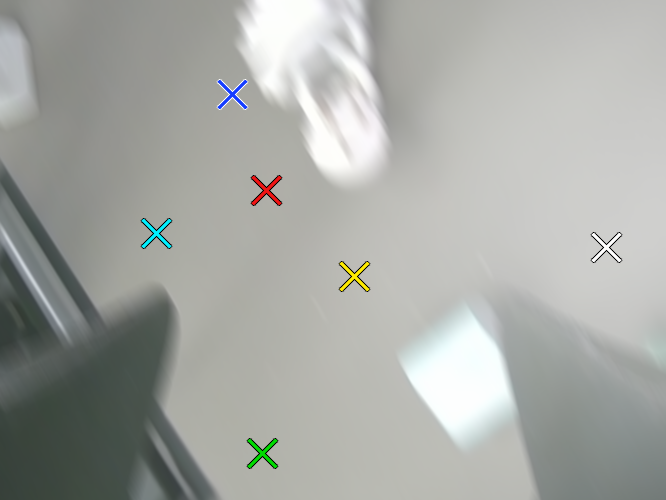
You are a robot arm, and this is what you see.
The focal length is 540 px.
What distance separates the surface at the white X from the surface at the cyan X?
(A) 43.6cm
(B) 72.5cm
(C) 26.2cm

(C) 26.2cm

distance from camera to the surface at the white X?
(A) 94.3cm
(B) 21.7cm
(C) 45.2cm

(B) 21.7cm

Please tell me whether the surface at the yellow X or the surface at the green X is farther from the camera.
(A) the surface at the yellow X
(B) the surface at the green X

(B) the surface at the green X

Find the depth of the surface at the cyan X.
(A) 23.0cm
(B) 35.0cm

(B) 35.0cm

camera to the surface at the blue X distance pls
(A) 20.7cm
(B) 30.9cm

(B) 30.9cm

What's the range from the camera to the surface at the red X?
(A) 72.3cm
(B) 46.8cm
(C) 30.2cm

(C) 30.2cm

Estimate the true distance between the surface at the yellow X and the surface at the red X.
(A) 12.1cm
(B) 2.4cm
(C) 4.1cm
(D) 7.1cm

(D) 7.1cm

